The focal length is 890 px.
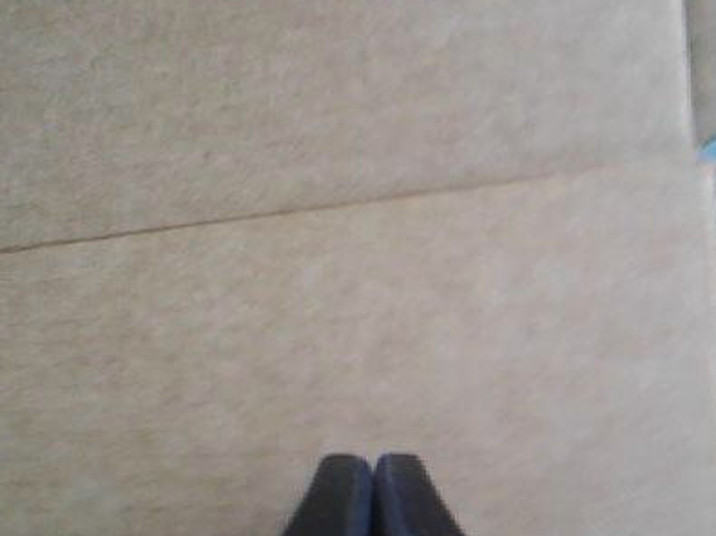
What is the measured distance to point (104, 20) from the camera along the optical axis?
0.215 meters

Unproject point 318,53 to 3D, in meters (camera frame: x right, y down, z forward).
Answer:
(-0.009, -0.046, 0.194)

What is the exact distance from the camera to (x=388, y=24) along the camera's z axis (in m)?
0.190

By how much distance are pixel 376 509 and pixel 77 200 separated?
12.9 centimetres

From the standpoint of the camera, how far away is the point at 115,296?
0.638 ft

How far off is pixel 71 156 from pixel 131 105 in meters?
0.018

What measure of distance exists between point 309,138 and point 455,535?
11.2 centimetres

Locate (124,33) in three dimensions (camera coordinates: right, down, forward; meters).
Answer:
(-0.055, -0.055, 0.212)

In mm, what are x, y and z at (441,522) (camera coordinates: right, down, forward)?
(9, 28, 98)

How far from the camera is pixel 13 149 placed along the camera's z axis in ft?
0.700

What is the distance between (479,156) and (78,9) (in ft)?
0.354

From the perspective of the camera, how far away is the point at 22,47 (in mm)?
221

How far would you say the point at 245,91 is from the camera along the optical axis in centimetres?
19.8

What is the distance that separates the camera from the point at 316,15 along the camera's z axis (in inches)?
7.72

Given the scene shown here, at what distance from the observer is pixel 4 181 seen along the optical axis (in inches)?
8.34

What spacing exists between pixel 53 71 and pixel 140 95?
0.026 metres

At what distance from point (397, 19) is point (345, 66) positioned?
0.58 inches

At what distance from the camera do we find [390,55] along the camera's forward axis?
18.8 cm
